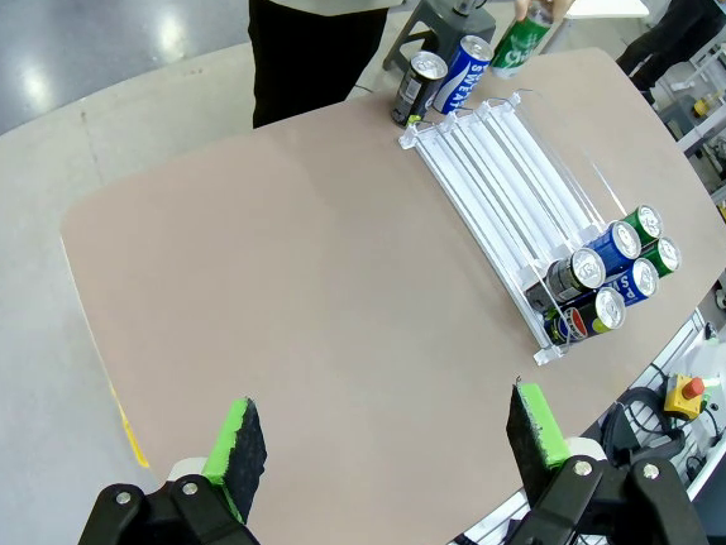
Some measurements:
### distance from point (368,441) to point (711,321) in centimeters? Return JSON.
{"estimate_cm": 235}

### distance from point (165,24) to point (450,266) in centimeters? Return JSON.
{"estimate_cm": 184}

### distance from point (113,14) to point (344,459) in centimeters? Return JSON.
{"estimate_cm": 215}

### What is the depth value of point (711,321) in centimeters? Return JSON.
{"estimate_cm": 194}

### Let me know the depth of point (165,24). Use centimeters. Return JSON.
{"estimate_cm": 170}

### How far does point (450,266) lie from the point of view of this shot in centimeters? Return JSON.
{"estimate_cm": 61}

